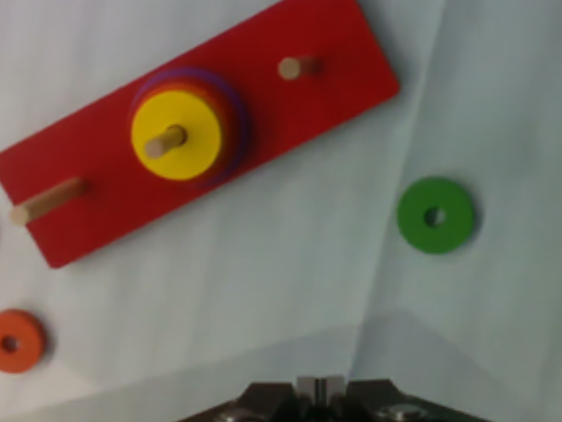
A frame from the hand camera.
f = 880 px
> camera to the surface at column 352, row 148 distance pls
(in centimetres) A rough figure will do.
Maybe 39 cm.
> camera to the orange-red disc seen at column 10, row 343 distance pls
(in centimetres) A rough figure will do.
Maybe 43 cm.
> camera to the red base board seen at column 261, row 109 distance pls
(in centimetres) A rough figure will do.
Maybe 38 cm.
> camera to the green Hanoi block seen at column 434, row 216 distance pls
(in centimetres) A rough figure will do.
Maybe 39 cm.
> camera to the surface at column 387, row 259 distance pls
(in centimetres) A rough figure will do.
Maybe 40 cm.
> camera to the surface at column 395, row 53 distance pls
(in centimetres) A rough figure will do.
Maybe 38 cm.
